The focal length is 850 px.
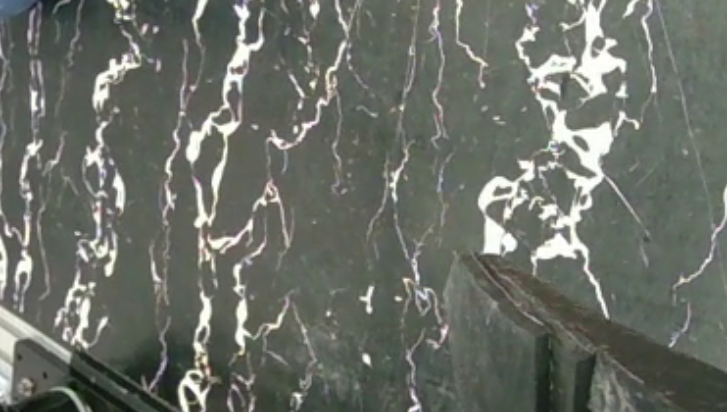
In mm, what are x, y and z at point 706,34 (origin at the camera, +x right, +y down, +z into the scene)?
(136, -69, 356)

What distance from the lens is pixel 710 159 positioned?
1.184ft

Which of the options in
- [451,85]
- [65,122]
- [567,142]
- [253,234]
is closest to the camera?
[567,142]

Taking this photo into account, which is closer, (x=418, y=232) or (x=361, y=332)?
(x=418, y=232)

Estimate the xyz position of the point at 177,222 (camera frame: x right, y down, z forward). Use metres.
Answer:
(-0.126, 0.011, 0.562)

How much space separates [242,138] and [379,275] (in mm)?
125

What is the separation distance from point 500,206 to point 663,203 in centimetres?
7.5

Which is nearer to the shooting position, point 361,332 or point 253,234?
point 361,332

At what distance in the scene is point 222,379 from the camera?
55.1 cm

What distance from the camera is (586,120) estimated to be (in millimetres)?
388

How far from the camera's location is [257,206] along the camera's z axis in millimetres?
515

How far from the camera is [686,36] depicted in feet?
1.183

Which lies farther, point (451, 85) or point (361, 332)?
point (361, 332)

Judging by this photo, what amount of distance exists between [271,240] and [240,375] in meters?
0.095

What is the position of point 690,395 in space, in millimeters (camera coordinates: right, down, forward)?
(31, 18, 87)

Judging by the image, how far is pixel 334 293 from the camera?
0.487 metres

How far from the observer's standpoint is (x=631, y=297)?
1.267 ft

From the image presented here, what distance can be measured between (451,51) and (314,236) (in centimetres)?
13.5

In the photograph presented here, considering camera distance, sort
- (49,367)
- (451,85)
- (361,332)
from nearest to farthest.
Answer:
1. (451,85)
2. (361,332)
3. (49,367)

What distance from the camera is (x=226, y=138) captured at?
526mm

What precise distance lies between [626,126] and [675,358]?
0.293 meters

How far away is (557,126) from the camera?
1.302 feet

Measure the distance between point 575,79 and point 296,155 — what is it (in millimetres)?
170
